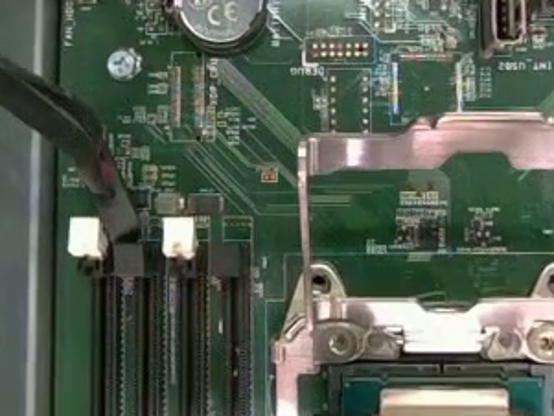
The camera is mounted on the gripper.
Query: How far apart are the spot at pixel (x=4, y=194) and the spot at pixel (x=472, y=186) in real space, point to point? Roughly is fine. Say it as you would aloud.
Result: one hundred four millimetres
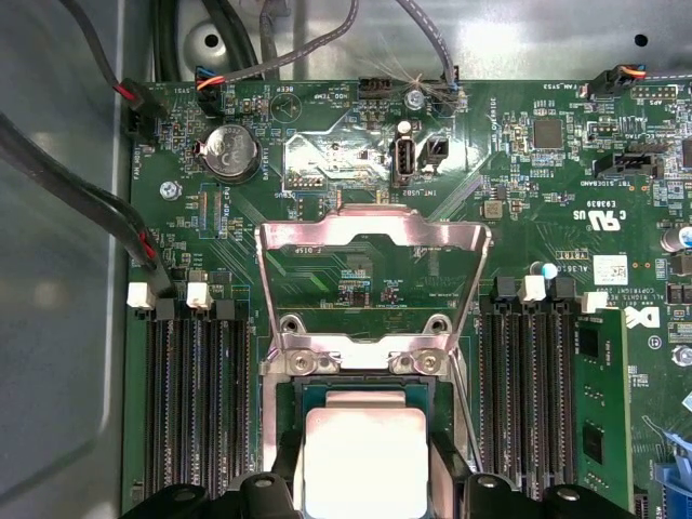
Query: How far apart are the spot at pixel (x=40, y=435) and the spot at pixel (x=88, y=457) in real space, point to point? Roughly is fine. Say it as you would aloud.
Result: twenty-seven millimetres
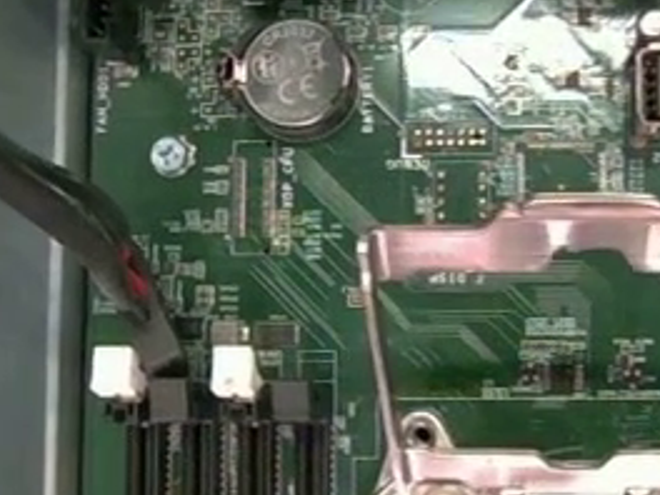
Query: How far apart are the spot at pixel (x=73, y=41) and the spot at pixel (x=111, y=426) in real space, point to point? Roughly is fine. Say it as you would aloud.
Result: seventy-one millimetres
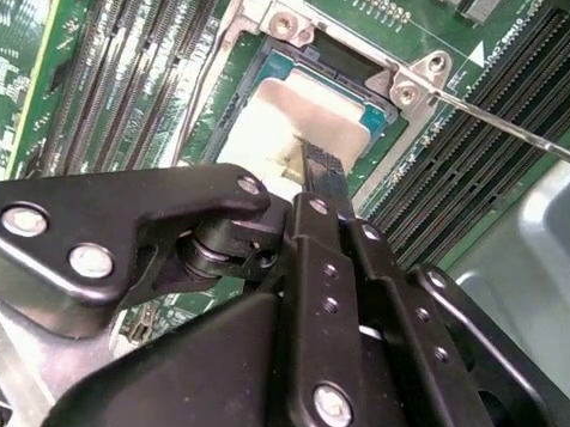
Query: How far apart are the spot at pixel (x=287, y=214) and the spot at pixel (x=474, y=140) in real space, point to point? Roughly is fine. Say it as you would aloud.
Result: eighty-three millimetres
